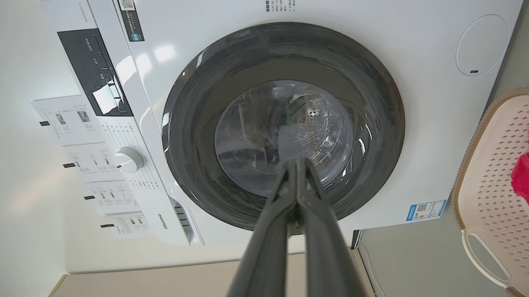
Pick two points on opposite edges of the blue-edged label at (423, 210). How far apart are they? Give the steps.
Real size ~ 9.2 cm
Endpoints: (408, 213), (443, 207)
Size in the image = sqrt((443 - 408)**2 + (213 - 207)**2) = 36 px
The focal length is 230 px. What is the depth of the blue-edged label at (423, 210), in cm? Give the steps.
Depth = focal length * real size / size in the image = 230 * 9.2 / 36 = 58.8 cm
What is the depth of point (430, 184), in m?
0.550
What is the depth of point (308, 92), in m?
0.461
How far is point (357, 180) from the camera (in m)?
0.527
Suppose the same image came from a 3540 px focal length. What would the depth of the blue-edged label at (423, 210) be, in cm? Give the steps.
Depth = focal length * real size / size in the image = 3540 * 9.2 / 36 = 904.7 cm
